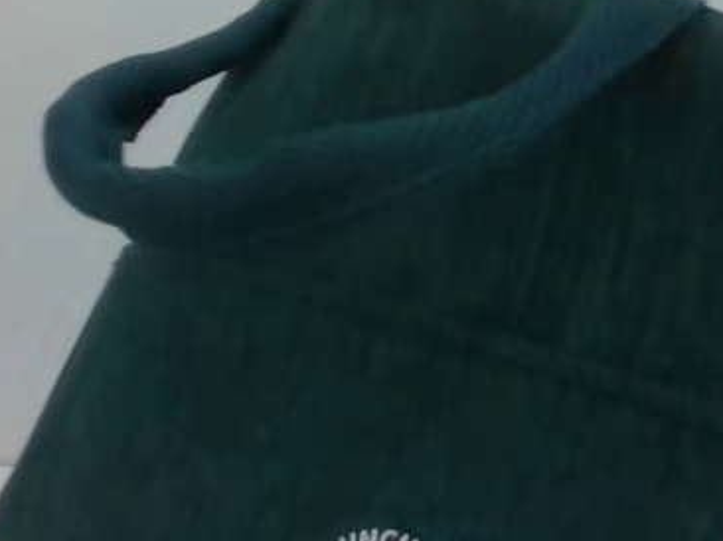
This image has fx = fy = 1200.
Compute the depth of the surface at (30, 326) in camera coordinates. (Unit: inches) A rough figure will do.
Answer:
20
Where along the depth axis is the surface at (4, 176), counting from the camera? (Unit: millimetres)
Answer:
481
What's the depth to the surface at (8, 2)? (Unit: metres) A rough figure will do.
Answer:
0.46
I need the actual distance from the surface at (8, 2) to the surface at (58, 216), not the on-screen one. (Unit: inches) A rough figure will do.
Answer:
3
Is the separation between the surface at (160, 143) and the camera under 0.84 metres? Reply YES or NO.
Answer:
YES
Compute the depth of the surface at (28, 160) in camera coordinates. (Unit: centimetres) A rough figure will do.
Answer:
49
